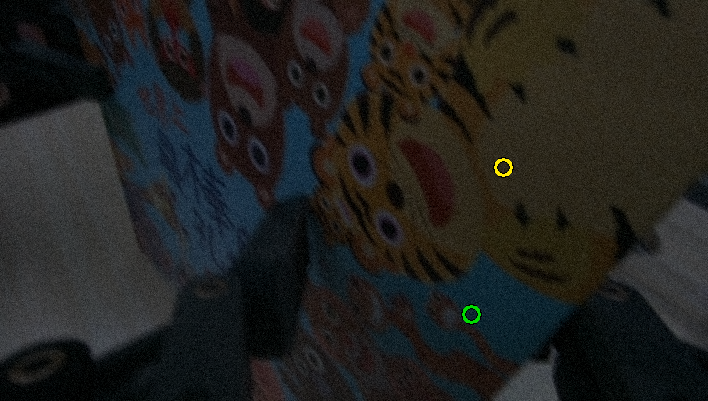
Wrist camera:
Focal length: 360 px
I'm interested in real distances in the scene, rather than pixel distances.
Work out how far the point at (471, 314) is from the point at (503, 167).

About 0.03 metres.

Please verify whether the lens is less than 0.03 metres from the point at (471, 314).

no

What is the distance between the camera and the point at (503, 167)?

I'd estimate 0.06 metres.

